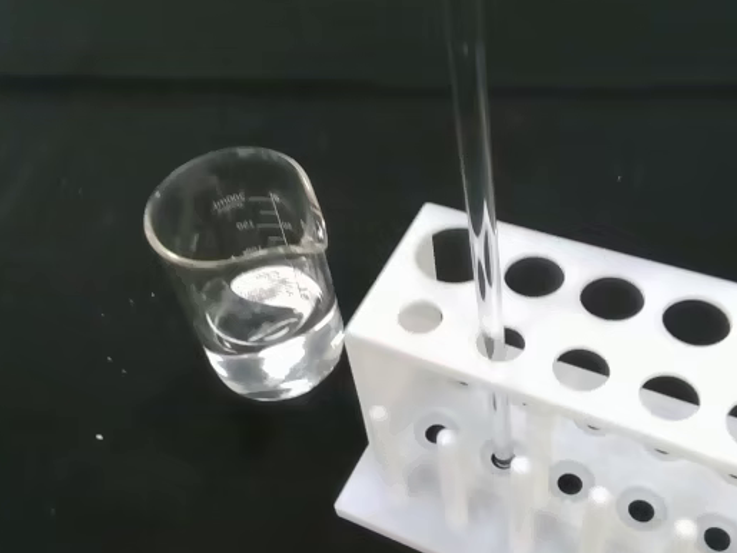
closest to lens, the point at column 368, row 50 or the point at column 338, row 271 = the point at column 338, row 271
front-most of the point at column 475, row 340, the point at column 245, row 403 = the point at column 475, row 340
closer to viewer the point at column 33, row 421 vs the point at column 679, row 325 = the point at column 679, row 325
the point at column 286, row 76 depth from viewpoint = 22 inches
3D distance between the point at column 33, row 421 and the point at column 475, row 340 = 9 inches
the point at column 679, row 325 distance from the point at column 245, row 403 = 8 inches
